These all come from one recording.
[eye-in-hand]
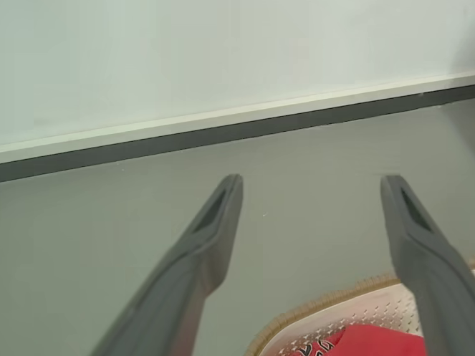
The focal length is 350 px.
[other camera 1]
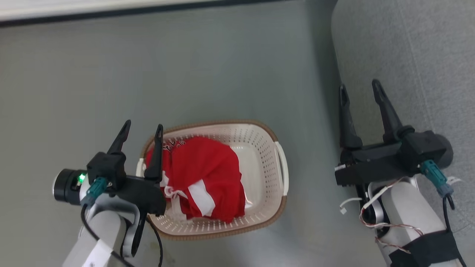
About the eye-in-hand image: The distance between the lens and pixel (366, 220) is 0.49 m.
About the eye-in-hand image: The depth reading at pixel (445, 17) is 0.48 m.
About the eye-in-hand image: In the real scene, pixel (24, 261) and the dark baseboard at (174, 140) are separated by 0.26 m, point to point.
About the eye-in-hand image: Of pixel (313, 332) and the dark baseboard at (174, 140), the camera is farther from the dark baseboard at (174, 140).
